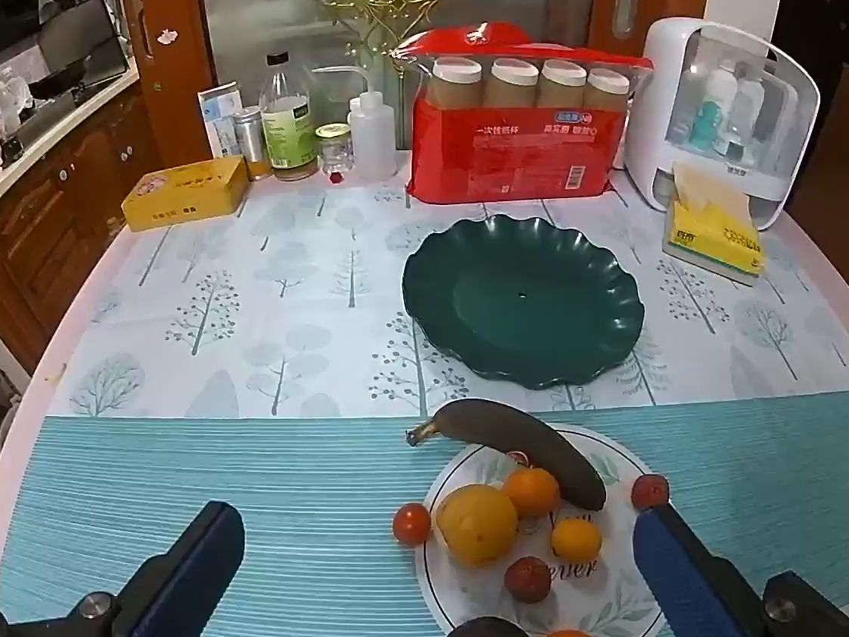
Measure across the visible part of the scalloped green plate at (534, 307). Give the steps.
Physical size ≈ 24.2 cm
Edges: (403, 271), (640, 329)
Size in pixels = √((640 − 403)² + (329 − 271)²) = 244 px
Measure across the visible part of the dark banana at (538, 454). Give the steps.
Physical size ≈ 13.5 cm
Edges: (433, 415), (600, 477)
Size in pixels = √((600 − 433)² + (477 − 415)²) = 178 px
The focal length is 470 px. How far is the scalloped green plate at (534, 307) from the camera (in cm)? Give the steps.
Distance from the camera = focal length × physical size ÷ size in pixels = 470 × 24.2 ÷ 244 = 46.6 cm
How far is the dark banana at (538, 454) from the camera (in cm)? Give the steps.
Distance from the camera = focal length × physical size ÷ size in pixels = 470 × 13.5 ÷ 178 = 35.6 cm
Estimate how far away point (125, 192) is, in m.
1.502
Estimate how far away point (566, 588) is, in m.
0.295
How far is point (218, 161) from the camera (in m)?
0.600
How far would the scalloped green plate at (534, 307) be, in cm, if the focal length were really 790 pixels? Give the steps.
Distance from the camera = focal length × physical size ÷ size in pixels = 790 × 24.2 ÷ 244 = 78.4 cm
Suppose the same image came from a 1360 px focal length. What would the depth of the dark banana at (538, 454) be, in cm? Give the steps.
Distance from the camera = focal length × physical size ÷ size in pixels = 1360 × 13.5 ÷ 178 = 103.1 cm
